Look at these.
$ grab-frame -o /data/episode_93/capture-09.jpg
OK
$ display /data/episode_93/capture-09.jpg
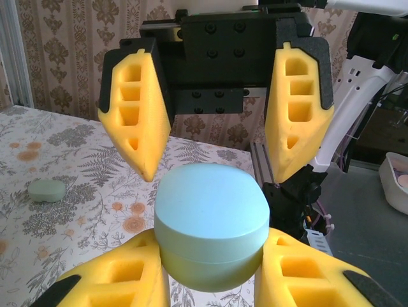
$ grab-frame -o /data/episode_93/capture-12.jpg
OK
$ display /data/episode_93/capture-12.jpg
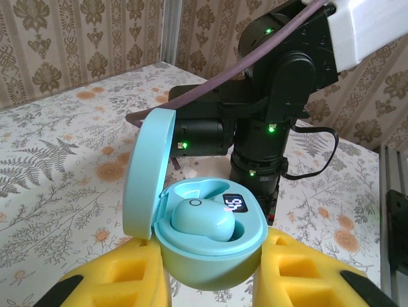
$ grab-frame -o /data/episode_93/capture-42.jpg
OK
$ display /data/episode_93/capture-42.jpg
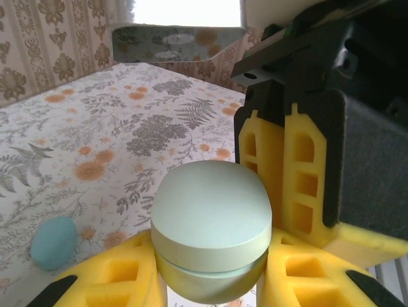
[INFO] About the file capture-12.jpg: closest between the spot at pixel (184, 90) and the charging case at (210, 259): charging case at (210, 259)
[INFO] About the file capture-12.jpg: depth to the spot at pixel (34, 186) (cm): 36.2
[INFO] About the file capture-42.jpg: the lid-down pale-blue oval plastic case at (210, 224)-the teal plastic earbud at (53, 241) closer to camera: lid-down pale-blue oval plastic case
